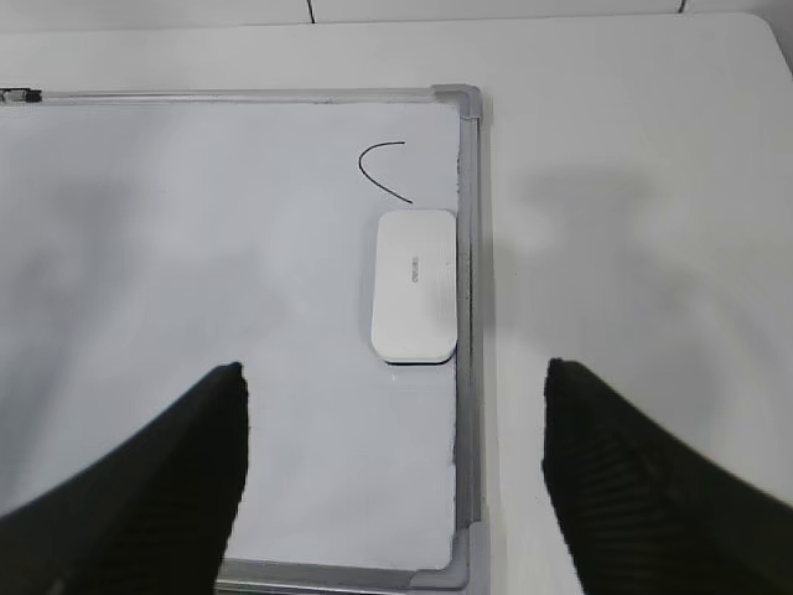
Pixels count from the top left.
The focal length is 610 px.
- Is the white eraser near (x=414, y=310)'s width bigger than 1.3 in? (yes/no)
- Yes
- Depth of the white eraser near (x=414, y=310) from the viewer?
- Around 17.3 in
